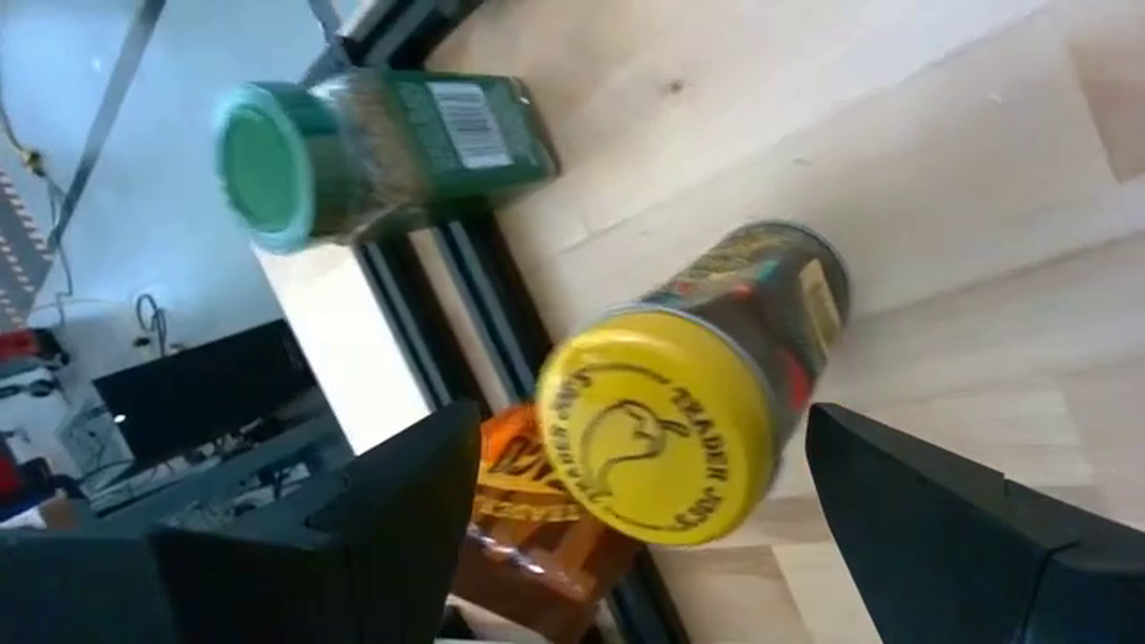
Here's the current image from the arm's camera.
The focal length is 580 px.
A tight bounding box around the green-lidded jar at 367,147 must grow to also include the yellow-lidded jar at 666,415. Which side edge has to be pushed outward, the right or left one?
right
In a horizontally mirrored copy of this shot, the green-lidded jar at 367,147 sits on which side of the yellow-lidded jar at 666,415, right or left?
right
